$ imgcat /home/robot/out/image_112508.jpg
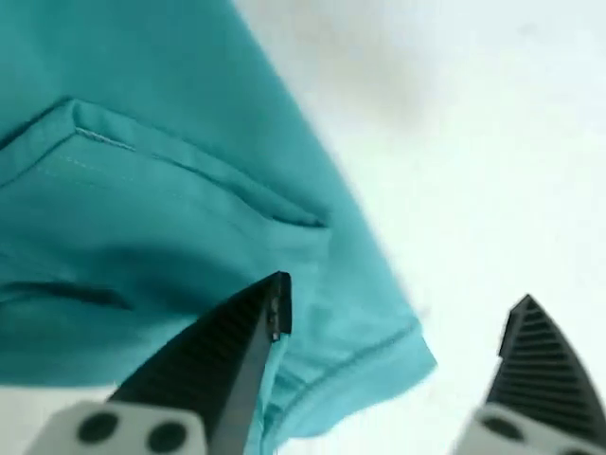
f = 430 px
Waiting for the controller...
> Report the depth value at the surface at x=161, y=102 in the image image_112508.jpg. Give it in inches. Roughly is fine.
6
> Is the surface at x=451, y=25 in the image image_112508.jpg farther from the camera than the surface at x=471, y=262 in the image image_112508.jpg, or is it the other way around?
surface at x=471, y=262 in the image image_112508.jpg
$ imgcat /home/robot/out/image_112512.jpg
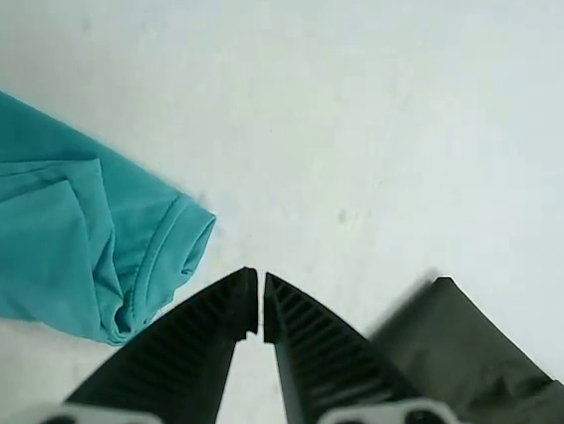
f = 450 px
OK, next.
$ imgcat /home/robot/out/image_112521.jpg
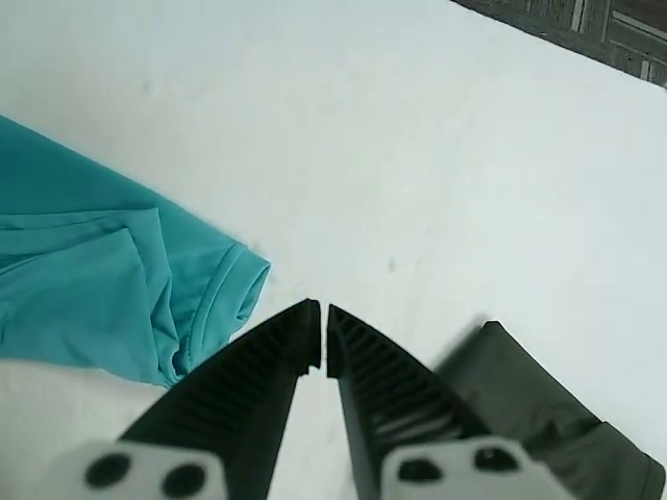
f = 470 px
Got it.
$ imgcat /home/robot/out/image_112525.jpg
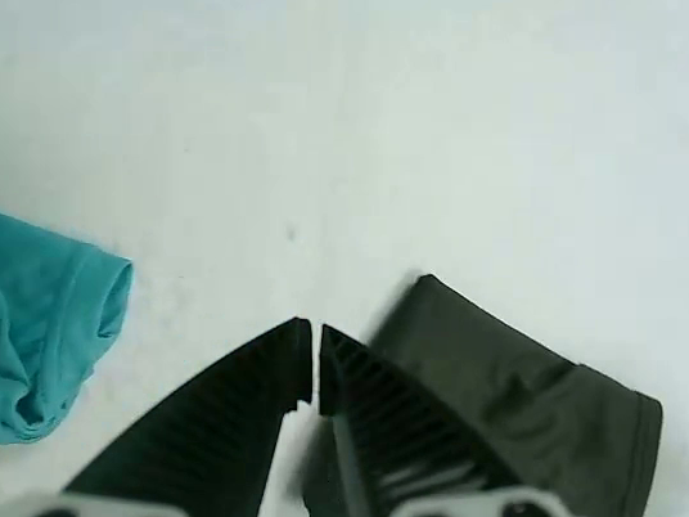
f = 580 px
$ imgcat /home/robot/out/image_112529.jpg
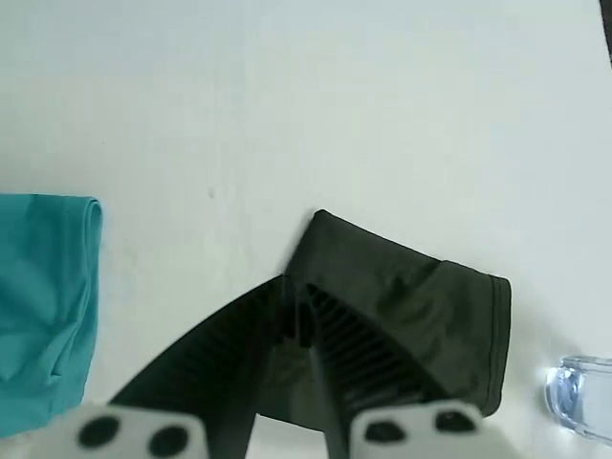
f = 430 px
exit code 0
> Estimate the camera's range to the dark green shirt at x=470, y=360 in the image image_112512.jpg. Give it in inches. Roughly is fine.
12
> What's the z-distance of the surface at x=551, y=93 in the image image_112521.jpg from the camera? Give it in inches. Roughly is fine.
15
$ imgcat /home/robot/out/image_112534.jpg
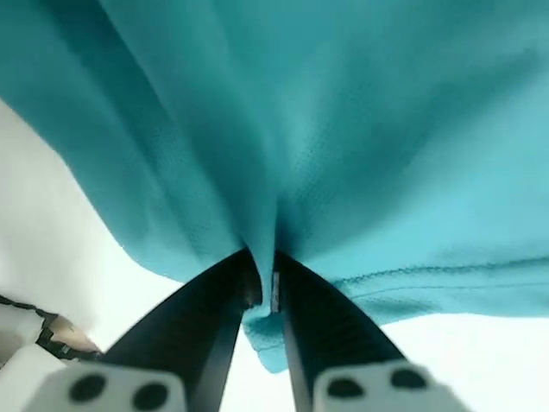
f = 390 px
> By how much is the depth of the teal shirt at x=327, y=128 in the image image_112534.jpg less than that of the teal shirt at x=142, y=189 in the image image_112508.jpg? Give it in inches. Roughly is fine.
1
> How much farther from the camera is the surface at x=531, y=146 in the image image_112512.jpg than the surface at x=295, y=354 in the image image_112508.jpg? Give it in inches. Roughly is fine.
6
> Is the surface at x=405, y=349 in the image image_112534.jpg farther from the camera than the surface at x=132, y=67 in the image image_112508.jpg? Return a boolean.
true
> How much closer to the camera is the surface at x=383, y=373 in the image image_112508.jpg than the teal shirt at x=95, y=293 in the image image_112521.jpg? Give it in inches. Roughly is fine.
4
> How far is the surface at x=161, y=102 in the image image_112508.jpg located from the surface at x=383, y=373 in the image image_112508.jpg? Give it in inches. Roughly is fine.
5
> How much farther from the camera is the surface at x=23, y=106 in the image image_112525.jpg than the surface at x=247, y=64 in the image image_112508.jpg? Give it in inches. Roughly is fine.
6
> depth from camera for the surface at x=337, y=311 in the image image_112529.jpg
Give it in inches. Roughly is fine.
5
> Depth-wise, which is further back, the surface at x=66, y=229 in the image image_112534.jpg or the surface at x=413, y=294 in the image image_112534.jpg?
surface at x=66, y=229 in the image image_112534.jpg
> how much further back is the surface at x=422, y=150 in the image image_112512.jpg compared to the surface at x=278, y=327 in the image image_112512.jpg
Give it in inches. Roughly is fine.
8
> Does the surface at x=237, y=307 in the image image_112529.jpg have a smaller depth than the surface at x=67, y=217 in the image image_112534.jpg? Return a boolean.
true
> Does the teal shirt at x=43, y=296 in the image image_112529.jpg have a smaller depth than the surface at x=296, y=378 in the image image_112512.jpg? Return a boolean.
false
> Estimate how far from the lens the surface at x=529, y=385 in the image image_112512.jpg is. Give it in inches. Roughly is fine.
12
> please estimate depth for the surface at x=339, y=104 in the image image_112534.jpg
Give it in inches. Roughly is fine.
5
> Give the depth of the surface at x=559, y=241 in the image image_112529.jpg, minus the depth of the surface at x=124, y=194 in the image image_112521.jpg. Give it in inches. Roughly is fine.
3
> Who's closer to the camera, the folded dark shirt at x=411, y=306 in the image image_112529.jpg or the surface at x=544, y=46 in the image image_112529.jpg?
folded dark shirt at x=411, y=306 in the image image_112529.jpg
